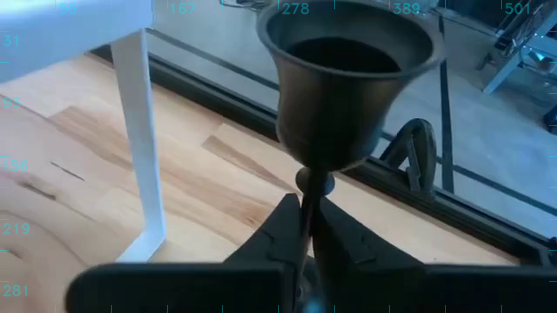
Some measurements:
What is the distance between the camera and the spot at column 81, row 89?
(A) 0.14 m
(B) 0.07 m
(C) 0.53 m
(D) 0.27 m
D
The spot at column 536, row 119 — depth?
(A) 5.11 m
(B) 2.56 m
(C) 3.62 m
B
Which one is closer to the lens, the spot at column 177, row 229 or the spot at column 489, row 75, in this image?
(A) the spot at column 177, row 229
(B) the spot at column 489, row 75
A
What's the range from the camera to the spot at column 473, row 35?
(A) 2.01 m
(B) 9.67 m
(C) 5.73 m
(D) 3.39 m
D
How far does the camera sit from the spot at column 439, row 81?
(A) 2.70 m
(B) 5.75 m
A
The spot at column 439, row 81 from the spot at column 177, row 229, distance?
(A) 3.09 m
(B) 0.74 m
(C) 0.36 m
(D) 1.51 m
A
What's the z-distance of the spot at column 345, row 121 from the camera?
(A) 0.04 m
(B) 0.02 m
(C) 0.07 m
C
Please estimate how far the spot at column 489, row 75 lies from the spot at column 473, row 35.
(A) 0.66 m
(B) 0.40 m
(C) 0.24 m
A
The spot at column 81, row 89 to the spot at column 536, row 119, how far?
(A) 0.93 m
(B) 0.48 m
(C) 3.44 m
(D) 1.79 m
C
